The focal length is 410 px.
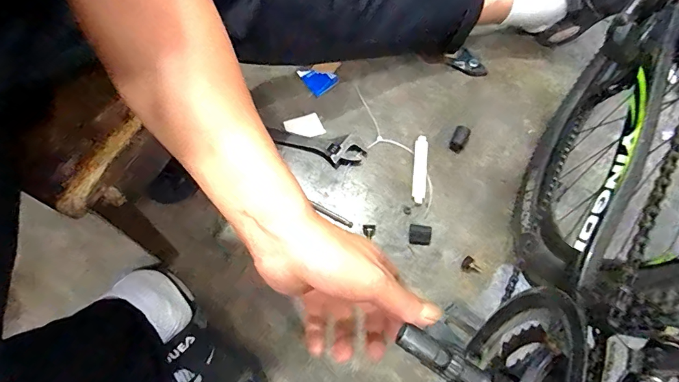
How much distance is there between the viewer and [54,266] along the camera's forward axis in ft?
2.062

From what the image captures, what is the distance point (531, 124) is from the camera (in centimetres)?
73.6

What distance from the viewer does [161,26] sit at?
0.909 ft

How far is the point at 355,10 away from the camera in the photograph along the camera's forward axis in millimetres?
599

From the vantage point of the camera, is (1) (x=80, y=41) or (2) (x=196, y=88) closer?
(2) (x=196, y=88)

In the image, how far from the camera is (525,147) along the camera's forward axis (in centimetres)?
71.4

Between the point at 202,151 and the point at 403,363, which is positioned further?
the point at 403,363

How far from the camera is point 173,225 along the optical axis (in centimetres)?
66.0

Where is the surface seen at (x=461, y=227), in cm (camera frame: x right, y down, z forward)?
(19.8, 5.9, 66.5)

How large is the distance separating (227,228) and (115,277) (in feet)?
0.610

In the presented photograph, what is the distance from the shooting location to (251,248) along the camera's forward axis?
1.006 ft

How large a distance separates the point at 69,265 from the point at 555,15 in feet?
2.935

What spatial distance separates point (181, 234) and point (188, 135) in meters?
0.407

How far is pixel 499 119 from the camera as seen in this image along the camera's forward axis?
2.422ft

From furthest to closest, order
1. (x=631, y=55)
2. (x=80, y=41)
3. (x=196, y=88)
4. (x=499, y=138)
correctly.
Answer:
(x=499, y=138) > (x=631, y=55) > (x=80, y=41) > (x=196, y=88)

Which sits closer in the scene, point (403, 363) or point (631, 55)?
point (631, 55)

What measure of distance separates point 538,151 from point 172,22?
0.587m

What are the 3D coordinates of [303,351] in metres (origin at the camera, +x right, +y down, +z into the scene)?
(-0.051, 0.231, 0.596)

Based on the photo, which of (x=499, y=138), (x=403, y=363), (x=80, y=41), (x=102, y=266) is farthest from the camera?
(x=499, y=138)

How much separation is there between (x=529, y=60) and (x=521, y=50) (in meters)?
0.026

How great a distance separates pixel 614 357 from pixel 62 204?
18.00 inches

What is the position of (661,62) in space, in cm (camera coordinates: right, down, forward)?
(29.5, -11.8, 37.4)

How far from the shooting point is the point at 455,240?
2.150 ft
